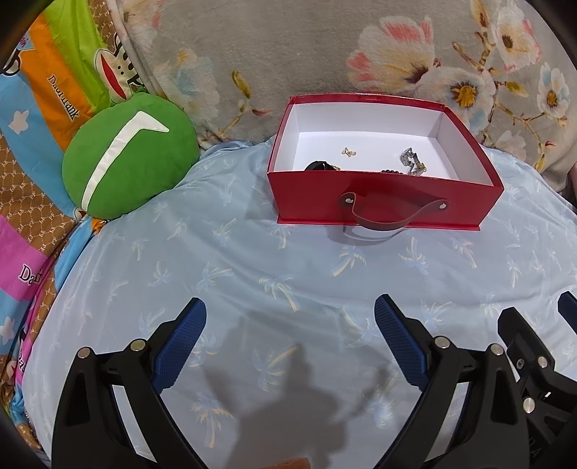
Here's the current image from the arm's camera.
Locate the sheet and estimate the distance from the camera (mm).
(252, 259), 274 mm

Any green round cushion in view?
yes

Find the red box. Give the pixel, then the depth in mm.
(310, 196), 269 mm

